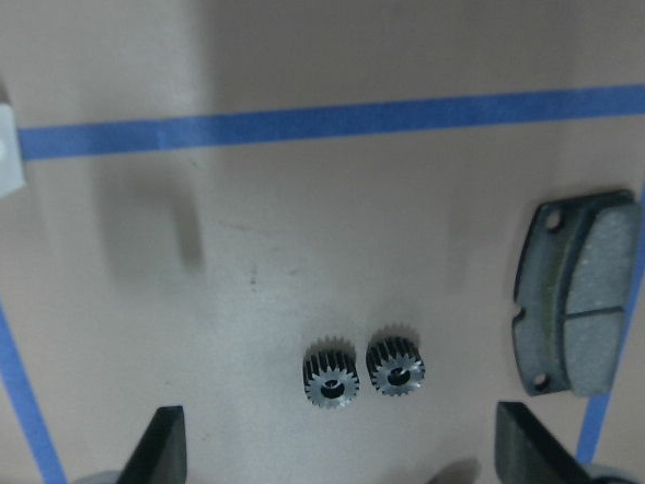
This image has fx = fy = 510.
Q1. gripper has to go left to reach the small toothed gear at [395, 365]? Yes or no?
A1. no

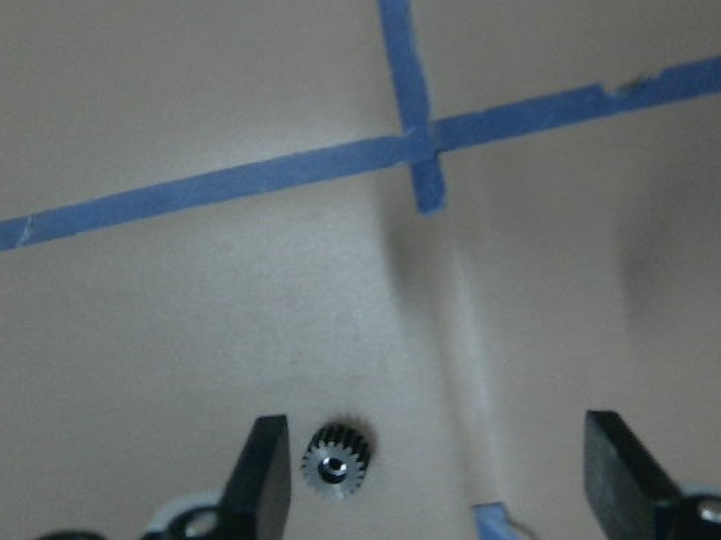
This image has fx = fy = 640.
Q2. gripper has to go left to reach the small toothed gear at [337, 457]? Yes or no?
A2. yes

